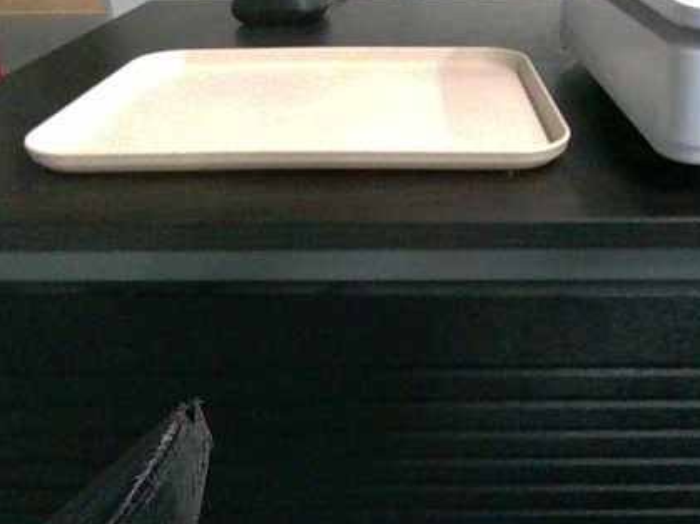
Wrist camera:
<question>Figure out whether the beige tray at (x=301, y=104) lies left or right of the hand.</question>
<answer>Left.</answer>
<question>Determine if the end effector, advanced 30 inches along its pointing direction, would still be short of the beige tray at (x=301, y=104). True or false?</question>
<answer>False.</answer>
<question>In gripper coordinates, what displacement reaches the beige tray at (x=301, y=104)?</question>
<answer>3.3 inches to the left; 2.9 inches down; 15.2 inches forward.</answer>
